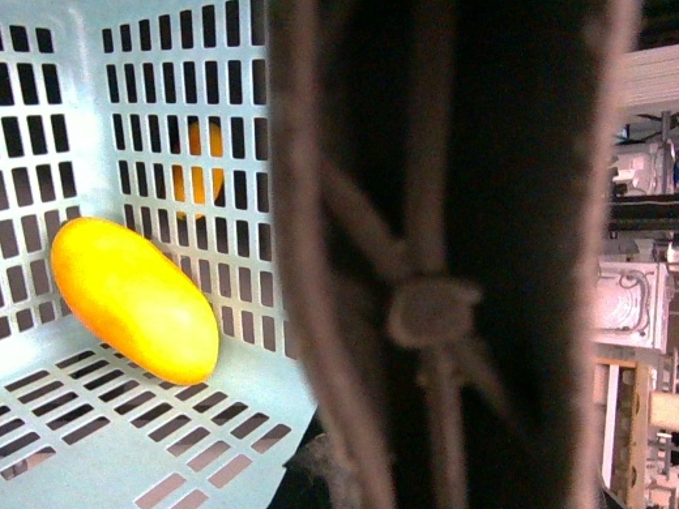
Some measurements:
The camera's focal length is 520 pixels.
Input: Compute the depth of the point at (x=289, y=411) in camera coordinates.
Output: 27.9 cm
Input: How far away from the viewer does the point at (x=285, y=426) sit?
Output: 26.7 cm
Input: For this image, determine the depth of the point at (x=76, y=454).
Output: 24.5 cm
Input: Which one is farther, camera-wise: the point at (x=5, y=496) or the point at (x=152, y=97)?
Output: the point at (x=152, y=97)
Input: Could you tell me how far apart the point at (x=76, y=454) and the point at (x=131, y=458) really are?
Output: 2.7 cm
Input: Based on this photo, what's the distance between the point at (x=285, y=426) and the point at (x=5, y=496)?
Output: 13.1 cm
